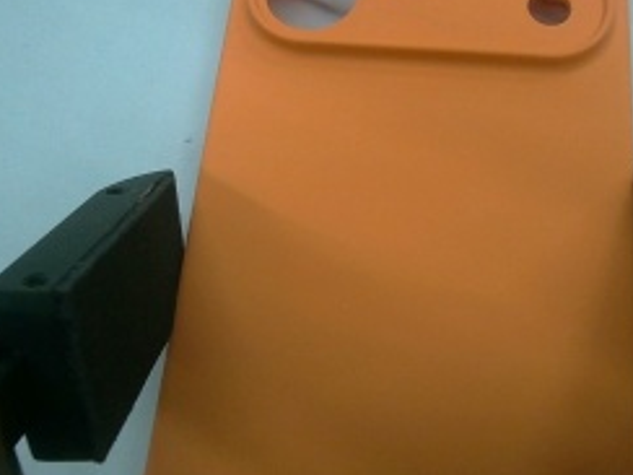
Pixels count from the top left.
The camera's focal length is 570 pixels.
Tell me if pixel (219, 37) is beyond 20cm from the camera.
A) No
B) Yes
A
Which one's further back, pixel (377, 81) or pixel (6, 315)?
A) pixel (377, 81)
B) pixel (6, 315)
A
what is distance of pixel (112, 395) to the camera
A) 12.8cm
B) 7.1cm
B
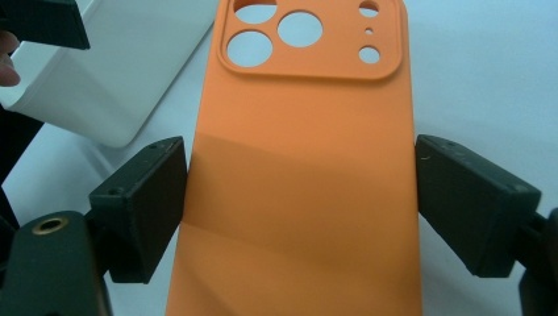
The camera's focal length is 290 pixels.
Tell me if pixel (199, 53) is beyond 45cm from the camera.
A) Yes
B) No
B
Which one's further back, pixel (287, 173) or pixel (479, 45)?
A) pixel (287, 173)
B) pixel (479, 45)
B
what is distance of pixel (457, 133) to the camera
A) 4.7cm
B) 26.6cm
C) 14.9cm
D) 8.4cm
C
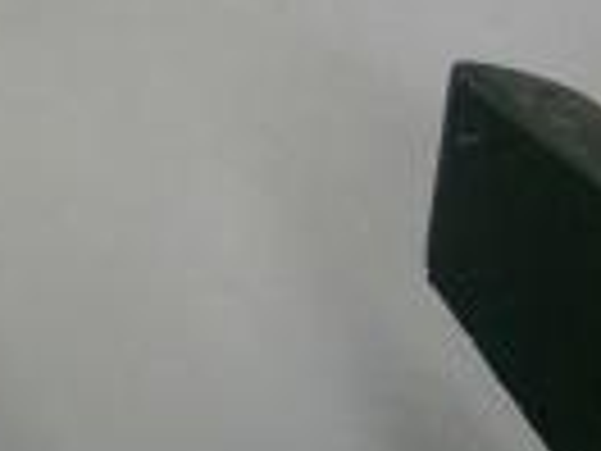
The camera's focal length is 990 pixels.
Tell me if pixel (193, 298) is beyond 40cm from the camera.
A) Yes
B) No
B
Which one's further back, pixel (193, 389) or pixel (143, 52)?
A) pixel (143, 52)
B) pixel (193, 389)
A
what is distance of pixel (421, 202) to the camera
A) 27.9cm
B) 16.8cm
B
